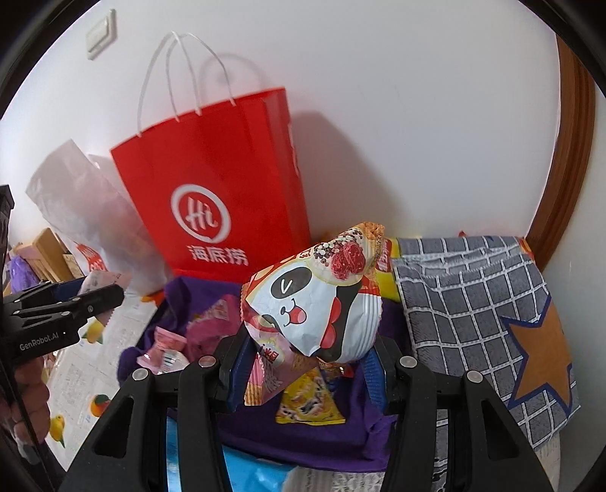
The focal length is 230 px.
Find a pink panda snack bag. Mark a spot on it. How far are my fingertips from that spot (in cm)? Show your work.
Where the fingertips would meet: pixel (309, 320), depth ≈ 12.9 cm
Pink panda snack bag: pixel (312, 308), depth ≈ 8.2 cm
Ahead = object depth − fingertip depth = 8.2 − 12.9 = -4.7 cm
Right of the fingertips ≈ 0.1 cm
Down from the fingertips ≈ -1.8 cm
Total distance = √(ahead² + right² + down²) = √((-4.7)² + 0.1² + (-1.8)²) = 5.0 cm
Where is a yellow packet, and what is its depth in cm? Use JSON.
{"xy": [308, 402], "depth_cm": 17.0}
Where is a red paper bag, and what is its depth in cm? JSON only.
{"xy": [213, 181], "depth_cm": 22.2}
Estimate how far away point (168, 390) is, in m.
0.060
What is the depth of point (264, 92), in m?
0.233
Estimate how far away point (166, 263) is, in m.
0.363
